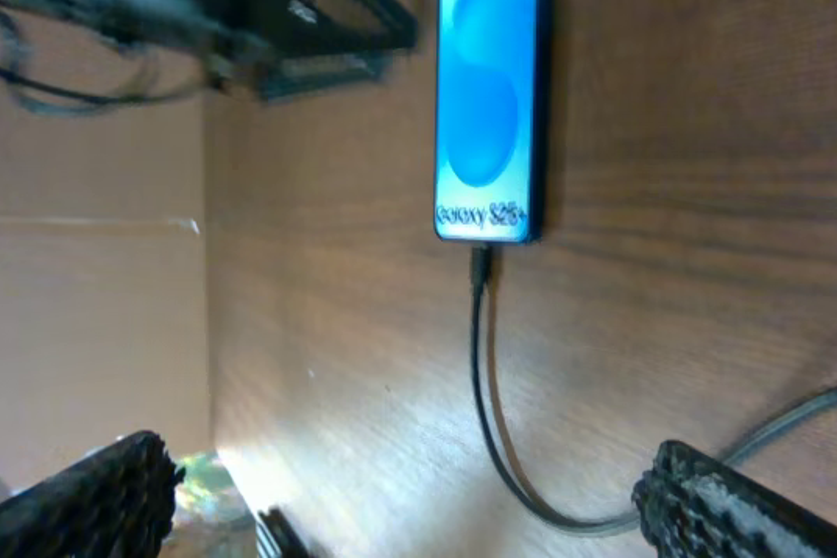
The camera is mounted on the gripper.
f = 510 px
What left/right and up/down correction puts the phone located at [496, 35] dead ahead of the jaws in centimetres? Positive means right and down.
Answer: 3.7, -7.6
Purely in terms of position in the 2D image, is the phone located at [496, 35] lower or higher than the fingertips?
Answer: higher
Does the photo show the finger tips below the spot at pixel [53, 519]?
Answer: no
